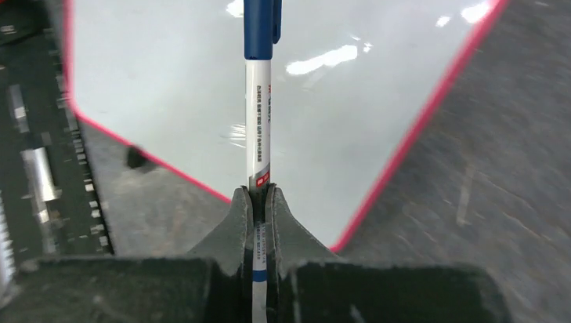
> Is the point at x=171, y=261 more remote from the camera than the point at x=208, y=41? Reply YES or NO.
NO
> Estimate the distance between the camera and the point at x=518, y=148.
~387 mm
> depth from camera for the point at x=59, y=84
~419 mm
